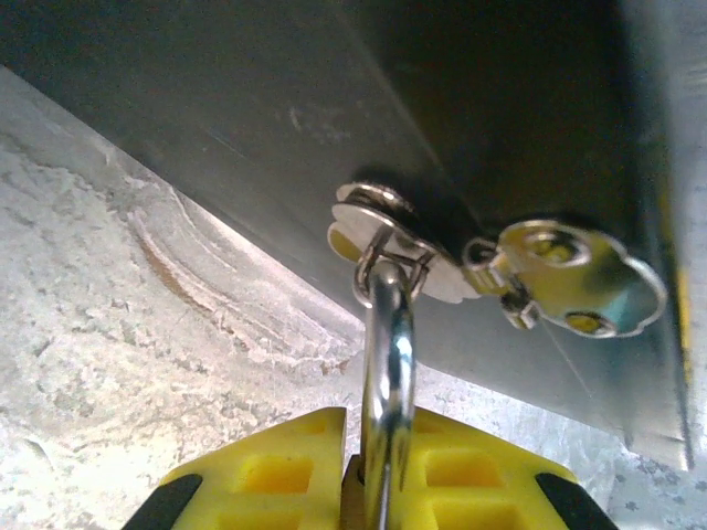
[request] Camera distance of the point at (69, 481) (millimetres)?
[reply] Approximately 83 mm.
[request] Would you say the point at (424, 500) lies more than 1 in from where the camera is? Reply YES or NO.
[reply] YES.
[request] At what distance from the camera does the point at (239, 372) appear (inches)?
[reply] Approximately 4.2 in.
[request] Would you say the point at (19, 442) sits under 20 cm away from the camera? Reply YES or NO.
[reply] YES.
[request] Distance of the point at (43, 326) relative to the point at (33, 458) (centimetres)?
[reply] Approximately 2.5 cm.
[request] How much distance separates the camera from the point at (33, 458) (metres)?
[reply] Approximately 0.078 m.
